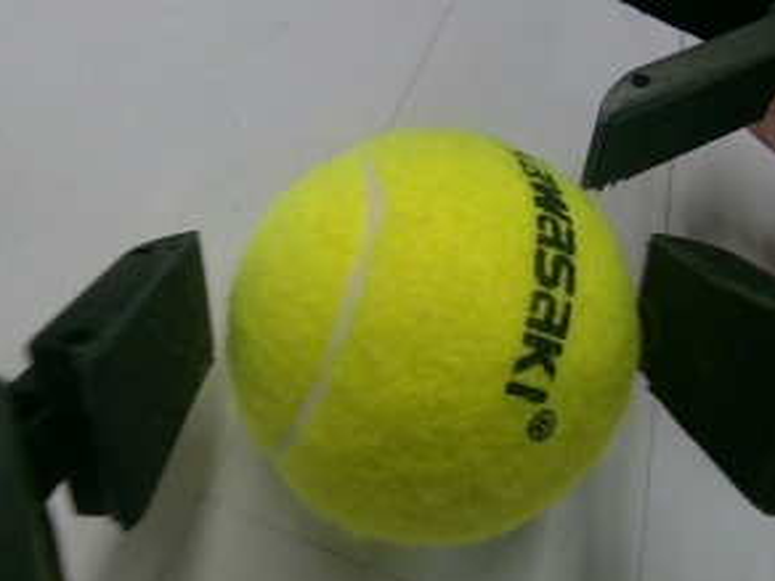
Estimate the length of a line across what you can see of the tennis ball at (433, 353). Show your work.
True span ≈ 5.7 cm
Endpoints: (433, 131), (433, 542)
Span in pixels = 542 - 131 = 411 px
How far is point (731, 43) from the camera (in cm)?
10.8
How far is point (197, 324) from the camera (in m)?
0.090
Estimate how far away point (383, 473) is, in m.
0.072
